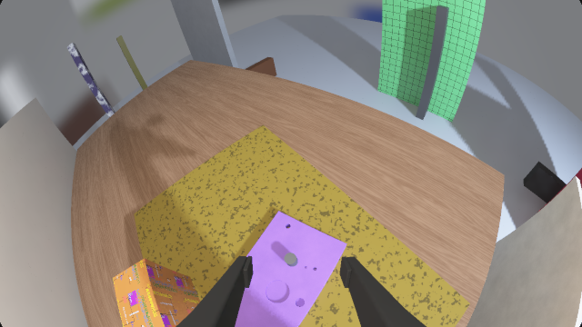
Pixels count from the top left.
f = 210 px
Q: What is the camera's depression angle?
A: 50°
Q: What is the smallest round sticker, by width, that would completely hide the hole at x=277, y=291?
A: 3.7 centimetres
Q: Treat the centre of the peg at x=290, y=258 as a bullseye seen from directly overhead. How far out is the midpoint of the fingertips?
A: 6.0 centimetres
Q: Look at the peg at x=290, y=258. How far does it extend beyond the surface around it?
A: 2.0 centimetres
